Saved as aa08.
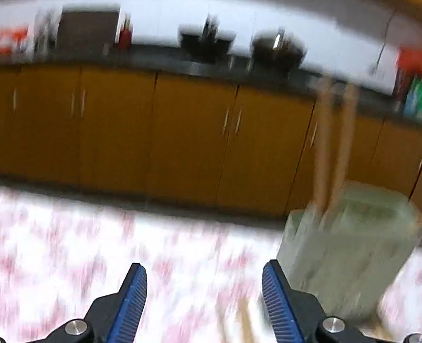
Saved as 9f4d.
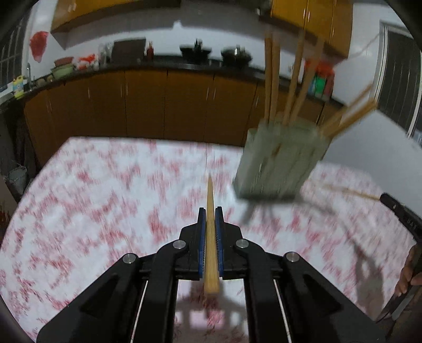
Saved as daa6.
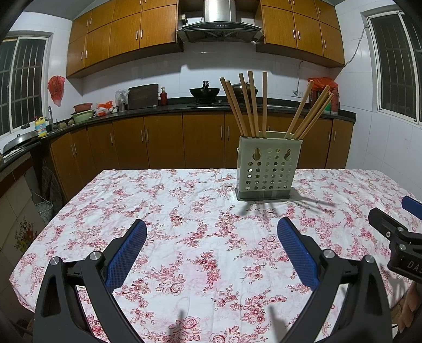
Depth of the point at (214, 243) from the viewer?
~25.6 cm

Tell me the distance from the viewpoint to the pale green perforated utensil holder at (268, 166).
~33.1 cm

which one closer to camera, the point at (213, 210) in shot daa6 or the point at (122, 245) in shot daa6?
the point at (122, 245) in shot daa6

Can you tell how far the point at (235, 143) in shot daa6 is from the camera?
~153.7 cm

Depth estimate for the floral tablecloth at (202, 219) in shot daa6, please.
~31.1 cm

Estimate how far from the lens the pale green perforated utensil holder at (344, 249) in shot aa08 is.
~23.0 cm

